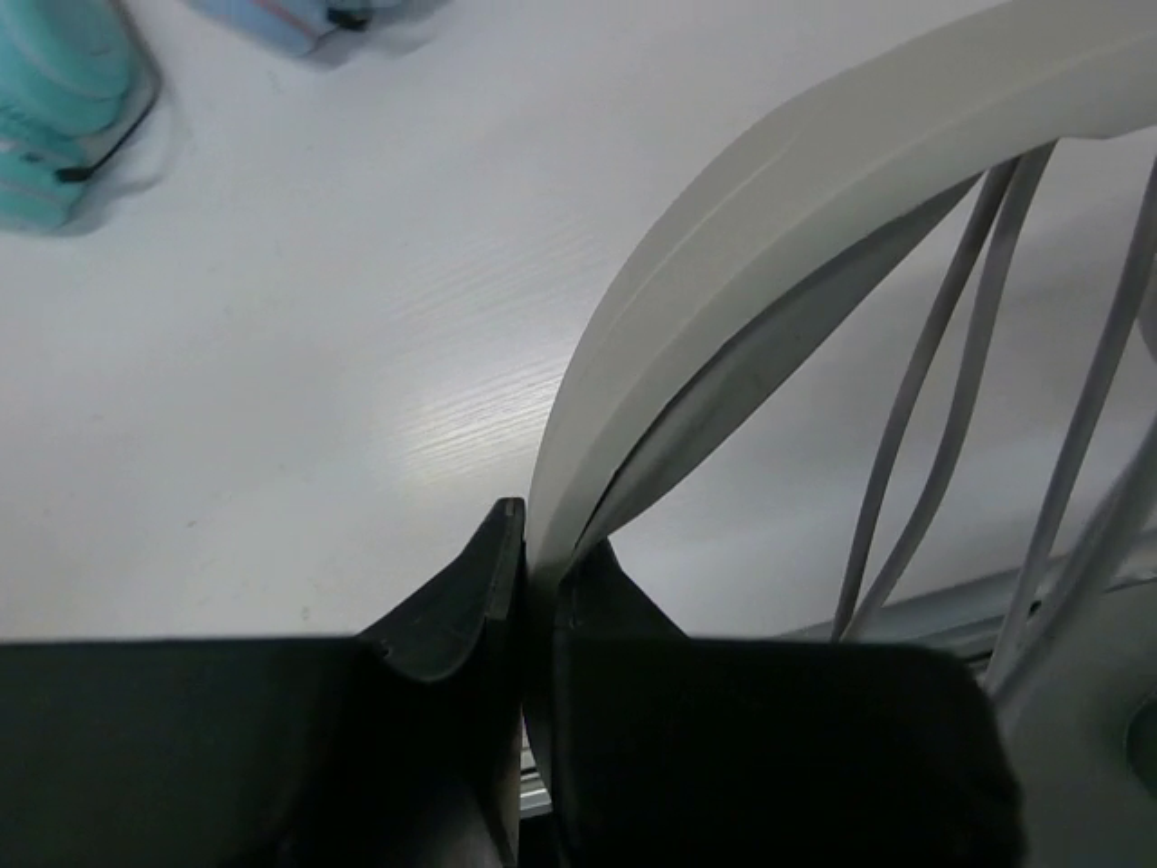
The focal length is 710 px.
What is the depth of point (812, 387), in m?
0.349
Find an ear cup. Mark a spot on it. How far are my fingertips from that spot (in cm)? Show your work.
Where the fingertips would meet: pixel (549, 520), depth ≈ 14.9 cm
Ear cup: pixel (33, 199), depth ≈ 39.0 cm
Ahead = object depth - fingertip depth = 39.0 - 14.9 = 24.1 cm
Right of the fingertips ≈ -29.7 cm
Down from the fingertips ≈ -15.0 cm
Total distance = √(ahead² + right² + down²) = √(24.1² + (-29.7)² + (-15.0)²) = 41.1 cm
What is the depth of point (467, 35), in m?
0.373
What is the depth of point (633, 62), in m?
0.356
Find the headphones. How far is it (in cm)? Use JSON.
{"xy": [69, 58], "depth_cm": 36.8}
